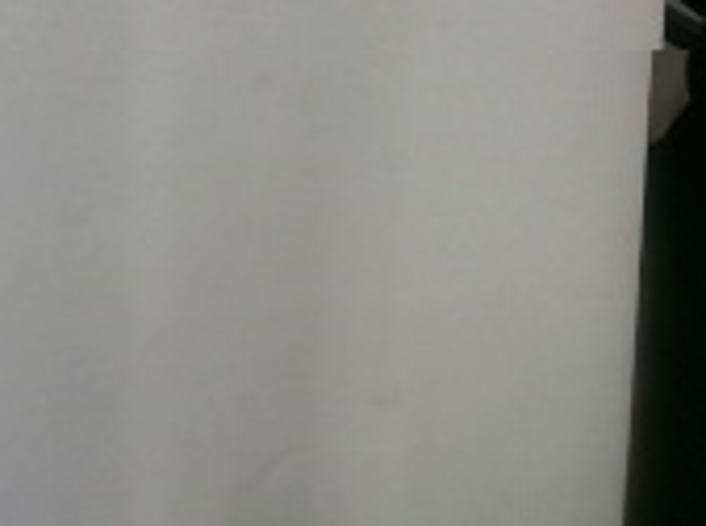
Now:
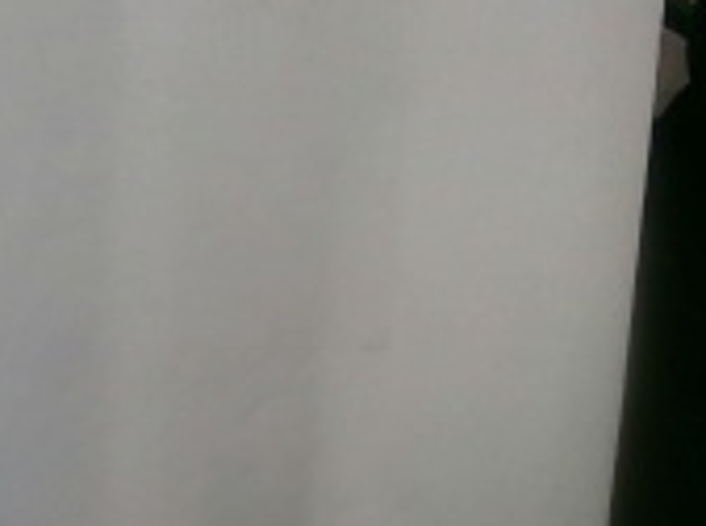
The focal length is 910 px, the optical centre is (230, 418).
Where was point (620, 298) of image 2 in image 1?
[621, 345]
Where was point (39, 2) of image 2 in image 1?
[51, 91]
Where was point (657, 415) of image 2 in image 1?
[671, 437]
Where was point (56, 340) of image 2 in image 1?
[79, 407]
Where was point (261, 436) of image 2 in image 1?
[278, 490]
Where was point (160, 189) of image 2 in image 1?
[173, 261]
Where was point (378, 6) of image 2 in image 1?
[373, 80]
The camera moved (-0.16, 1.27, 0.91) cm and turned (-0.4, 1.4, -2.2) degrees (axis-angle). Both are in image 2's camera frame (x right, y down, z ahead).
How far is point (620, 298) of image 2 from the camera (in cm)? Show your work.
Match in image 1: (621, 345)
Lens distortion: small
Corrected for the turn = (621, 345) rotated by (0.4, -1.4, 2.2) degrees = (598, 354)
Disparity in y = 354 − 298 = 56 px
Pixels from centre = 354 − 418 = -64 px
Depth = (focal length × move down − pixels from centre × move ahead) / disparity = (910 × 1.27 − (-64) × 0.91) / 56 = (1155.7 − (-58.24)) / 56 = 1213.94 / 56 = 21.7 cm
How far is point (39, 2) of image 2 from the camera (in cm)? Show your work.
Match in image 1: (51, 91)
Lens distortion: small
Corrected for the turn = (51, 91) rotated by (0.4, -1.4, 2.2) degrees = (40, 75)
Disparity in y = 75 − 2 = 73 px
Pixels from centre = 75 − 418 = -343 px
Depth = (focal length × move down − pixels from centre × move ahead) / disparity = (910 × 1.27 − (-343) × 0.91) / 73 = (1155.7 − (-312.13)) / 73 = 1467.83 / 73 = 20.1 cm
